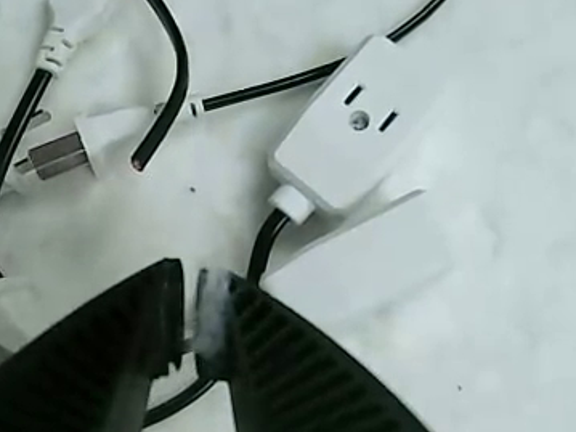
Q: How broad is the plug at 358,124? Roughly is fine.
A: 3 cm
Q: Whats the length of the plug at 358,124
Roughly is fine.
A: 6 cm
